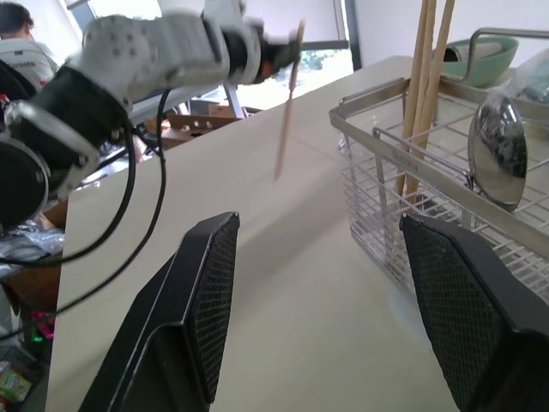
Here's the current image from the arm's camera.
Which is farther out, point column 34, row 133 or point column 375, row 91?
point column 375, row 91
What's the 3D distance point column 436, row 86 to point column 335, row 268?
17.7 cm
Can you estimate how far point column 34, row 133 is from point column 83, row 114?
3.3 cm
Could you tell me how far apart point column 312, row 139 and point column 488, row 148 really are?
42.7 cm
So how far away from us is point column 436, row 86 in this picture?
26.2 cm
